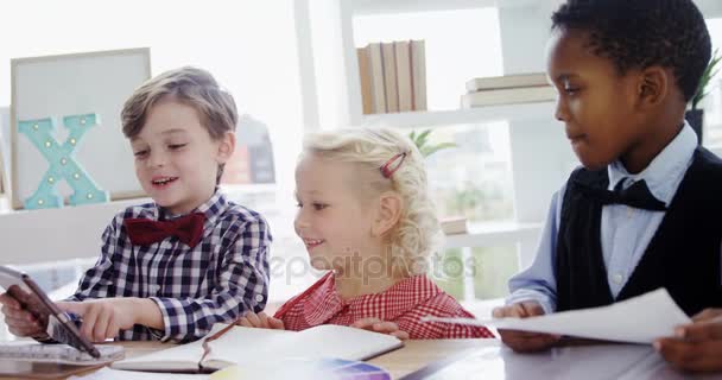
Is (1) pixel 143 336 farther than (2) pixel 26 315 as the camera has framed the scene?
Yes

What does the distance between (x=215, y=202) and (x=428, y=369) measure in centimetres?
94

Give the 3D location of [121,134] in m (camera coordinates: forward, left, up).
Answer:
(2.54, 0.85, 0.20)

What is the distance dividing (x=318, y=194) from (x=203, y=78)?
496mm

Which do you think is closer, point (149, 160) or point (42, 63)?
point (149, 160)

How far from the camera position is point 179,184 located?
64.6 inches

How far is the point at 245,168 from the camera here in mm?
2969

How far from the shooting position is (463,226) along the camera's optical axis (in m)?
2.44

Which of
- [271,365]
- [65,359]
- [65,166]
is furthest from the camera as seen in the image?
[65,166]

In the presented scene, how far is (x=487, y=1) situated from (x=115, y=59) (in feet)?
4.41

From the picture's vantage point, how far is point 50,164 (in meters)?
2.44

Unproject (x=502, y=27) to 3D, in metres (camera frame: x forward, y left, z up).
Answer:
(2.71, -0.54, 0.62)

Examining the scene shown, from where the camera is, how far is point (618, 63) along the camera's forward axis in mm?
1062

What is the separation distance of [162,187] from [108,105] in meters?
1.06

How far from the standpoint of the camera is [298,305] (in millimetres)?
1563

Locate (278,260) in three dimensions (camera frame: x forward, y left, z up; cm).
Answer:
(277, 32, -27)

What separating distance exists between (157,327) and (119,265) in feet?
1.23

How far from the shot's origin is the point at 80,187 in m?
2.46

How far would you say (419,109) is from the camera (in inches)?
97.0

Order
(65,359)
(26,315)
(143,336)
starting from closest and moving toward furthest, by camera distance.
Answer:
(65,359) < (26,315) < (143,336)

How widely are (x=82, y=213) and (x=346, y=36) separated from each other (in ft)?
3.54

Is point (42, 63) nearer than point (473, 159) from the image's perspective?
Yes

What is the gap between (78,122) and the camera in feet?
7.99
